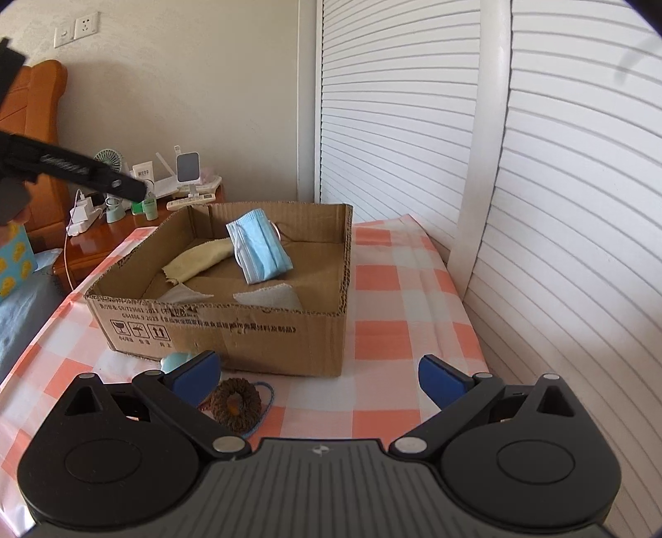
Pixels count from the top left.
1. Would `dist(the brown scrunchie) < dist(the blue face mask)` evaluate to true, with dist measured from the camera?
yes
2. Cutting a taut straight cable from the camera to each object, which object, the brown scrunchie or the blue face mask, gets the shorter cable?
the brown scrunchie
